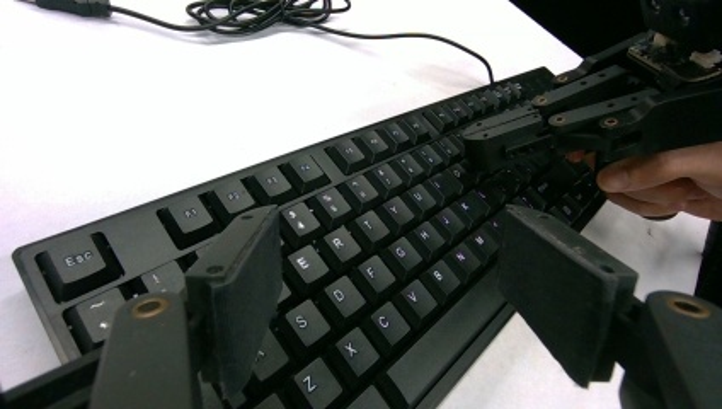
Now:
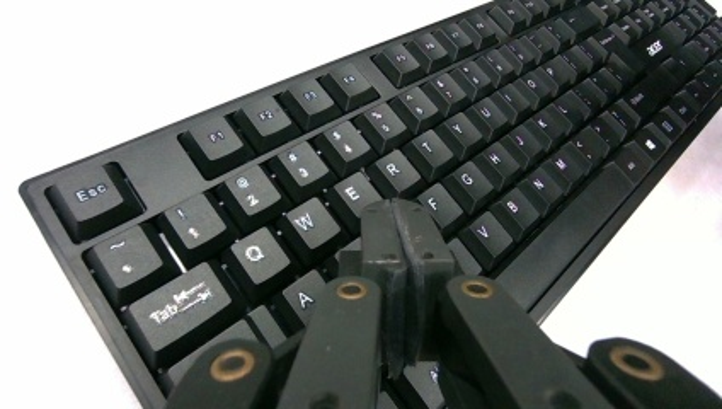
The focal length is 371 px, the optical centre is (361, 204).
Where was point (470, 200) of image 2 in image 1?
[403, 269]
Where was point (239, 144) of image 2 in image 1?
[209, 219]
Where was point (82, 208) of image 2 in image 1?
[69, 272]
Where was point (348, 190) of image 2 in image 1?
[299, 260]
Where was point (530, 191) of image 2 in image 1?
[453, 262]
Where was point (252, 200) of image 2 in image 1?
hidden
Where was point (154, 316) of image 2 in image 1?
hidden
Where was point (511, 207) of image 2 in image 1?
[437, 275]
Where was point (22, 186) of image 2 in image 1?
[16, 252]
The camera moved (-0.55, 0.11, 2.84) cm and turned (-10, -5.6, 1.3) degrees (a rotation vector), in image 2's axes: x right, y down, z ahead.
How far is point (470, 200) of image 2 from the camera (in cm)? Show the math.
Same point in image 1: (403, 269)
Lens distortion: small
With the camera's turn undone = (403, 269) rotated by (10, 5.6, -1.3) degrees = (440, 203)
Parallax in x = 440 - 470 = -30 px
Pixels from centre = 440 - 361 = 79 px
Depth = (focal length · move right - pixels from centre · move ahead) / parallax = (371 · (-0.55) - 79 · 2.84) / (-30) = (-204.05 - 224.36) / (-30) = -428.41 / (-30) = 14.3 cm
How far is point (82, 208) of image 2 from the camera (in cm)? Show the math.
Same point in image 1: (69, 272)
Lens distortion: small
With the camera's turn undone = (69, 272) rotated by (10, 5.6, -1.3) degrees = (129, 210)
Parallax in x = 129 - 82 = 47 px
Pixels from centre = 129 - 361 = -232 px
Depth = (focal length · move right - pixels from centre · move ahead) / parallax = (371 · (-0.55) - (-232) · 2.84) / 47 = (-204.05 - (-658.88)) / 47 = 454.83 / 47 = 9.7 cm
